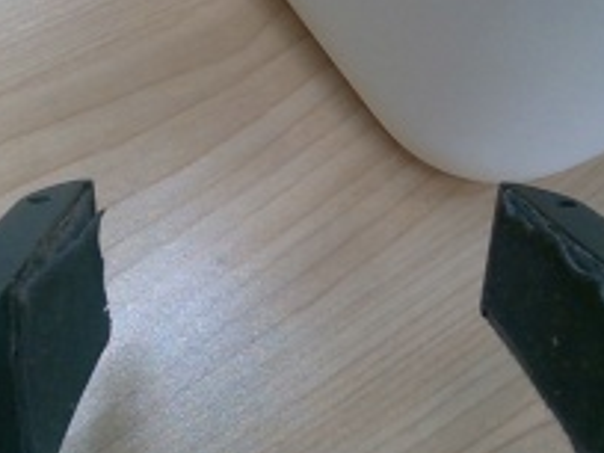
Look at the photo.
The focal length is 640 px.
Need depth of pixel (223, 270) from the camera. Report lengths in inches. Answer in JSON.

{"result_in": 5.7}

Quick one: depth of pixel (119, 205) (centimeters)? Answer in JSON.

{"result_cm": 14.8}

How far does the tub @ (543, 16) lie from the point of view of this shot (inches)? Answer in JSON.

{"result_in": 4.7}

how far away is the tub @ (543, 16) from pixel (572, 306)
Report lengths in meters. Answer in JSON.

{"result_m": 0.058}

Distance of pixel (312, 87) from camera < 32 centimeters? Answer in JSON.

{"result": true}

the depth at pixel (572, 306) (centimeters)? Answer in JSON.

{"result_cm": 8.8}

